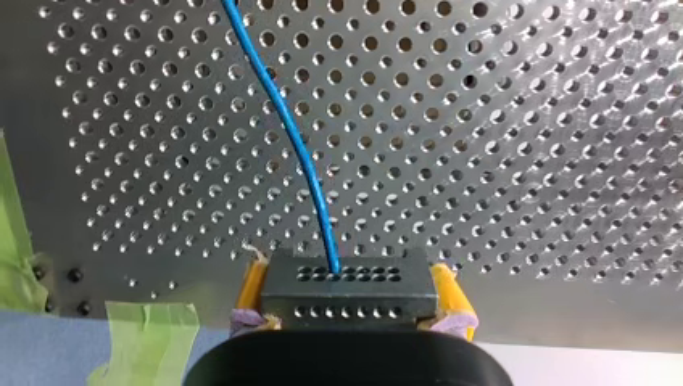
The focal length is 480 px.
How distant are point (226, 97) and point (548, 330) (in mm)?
283

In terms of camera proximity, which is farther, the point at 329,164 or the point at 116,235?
the point at 116,235

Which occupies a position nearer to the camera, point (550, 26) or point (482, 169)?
point (550, 26)

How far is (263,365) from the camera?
3.00 inches

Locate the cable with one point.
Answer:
[295,145]

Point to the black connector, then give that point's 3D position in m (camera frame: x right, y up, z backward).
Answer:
[322, 306], at (-0.005, -0.023, -0.109)

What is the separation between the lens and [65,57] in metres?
0.292

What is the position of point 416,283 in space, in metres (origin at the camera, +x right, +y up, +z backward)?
(0.017, -0.018, -0.112)

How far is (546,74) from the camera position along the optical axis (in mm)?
283

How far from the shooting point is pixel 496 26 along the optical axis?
27.5 cm

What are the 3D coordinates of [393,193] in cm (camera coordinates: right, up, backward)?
(3.3, 0.8, -32.2)

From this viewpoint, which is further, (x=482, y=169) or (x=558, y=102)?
(x=482, y=169)

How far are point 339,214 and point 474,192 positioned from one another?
0.091 metres

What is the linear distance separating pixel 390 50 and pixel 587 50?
11.1cm

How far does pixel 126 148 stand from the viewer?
317 millimetres

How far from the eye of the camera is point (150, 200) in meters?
0.333

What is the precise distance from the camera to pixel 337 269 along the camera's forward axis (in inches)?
4.52

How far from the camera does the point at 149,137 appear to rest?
0.314 meters

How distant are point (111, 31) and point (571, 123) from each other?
0.278 metres
